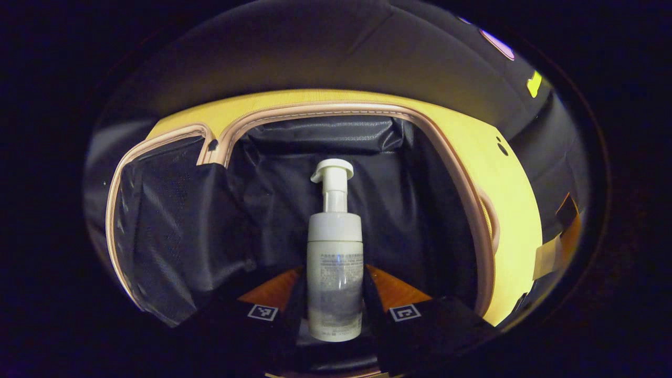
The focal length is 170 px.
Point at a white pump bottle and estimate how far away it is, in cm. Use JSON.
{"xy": [335, 247], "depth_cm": 11.3}
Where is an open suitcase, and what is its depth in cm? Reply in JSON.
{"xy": [462, 172], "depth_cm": 12.8}
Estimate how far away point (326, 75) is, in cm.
23.5
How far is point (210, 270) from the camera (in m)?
0.079
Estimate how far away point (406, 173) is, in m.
0.205
